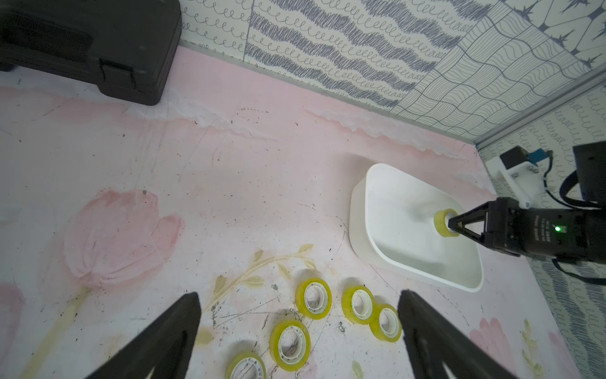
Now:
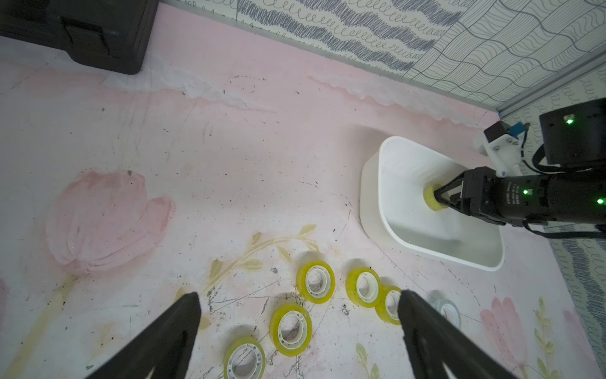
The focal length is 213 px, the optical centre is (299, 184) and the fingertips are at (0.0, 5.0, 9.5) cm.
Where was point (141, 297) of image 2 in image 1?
[149, 311]
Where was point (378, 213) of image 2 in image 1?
[366, 234]
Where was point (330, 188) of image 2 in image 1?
[326, 210]
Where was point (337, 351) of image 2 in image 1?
[334, 368]
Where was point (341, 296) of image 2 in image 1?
[337, 313]
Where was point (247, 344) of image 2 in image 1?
[248, 358]
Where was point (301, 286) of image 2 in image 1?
[300, 302]
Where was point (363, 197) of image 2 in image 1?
[351, 219]
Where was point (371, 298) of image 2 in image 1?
[365, 316]
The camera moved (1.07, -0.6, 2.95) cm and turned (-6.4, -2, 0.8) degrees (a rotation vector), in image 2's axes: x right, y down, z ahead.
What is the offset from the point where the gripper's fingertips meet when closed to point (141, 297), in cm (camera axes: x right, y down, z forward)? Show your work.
In image 1: (149, 311)
Lens distortion: small
Corrected for the turn = (149, 311) rotated by (6.4, 2, -0.8) degrees = (169, 280)
Disparity in x = 169 - 141 = 28 px
Pixels from centre = 169 - 299 = -130 px
Depth = (focal length * move right - pixels from centre * move ahead) / disparity = (213 * 1.07 - (-130) * 2.95) / 28 = (227.91 - (-383.5)) / 28 = 611.41 / 28 = 21.8 cm
Right of the camera: about -16.1 cm
Down from the camera: about 10.9 cm
Offset = (right, down, depth) - fingertips = (-16.1, 10.9, 21.8) - (0.0, 5.0, 9.5) = (-16.1, 5.9, 12.3) cm
Between the fingers? no
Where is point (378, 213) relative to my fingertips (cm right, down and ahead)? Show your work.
In image 1: (366, 234)
Lens distortion: small
Corrected for the turn = (366, 234) rotated by (6.4, 2, -0.8) degrees = (373, 209)
Disparity in x = 373 - 378 = -5 px, too small to triangulate
Estimated depth: about 28.2 cm
Right of the camera: about 10.5 cm
Down from the camera: about 3.6 cm
Offset = (right, down, depth) - fingertips = (10.5, 3.6, 28.2) - (0.0, 5.0, 9.5) = (10.5, -1.4, 18.7) cm
Between the fingers? no
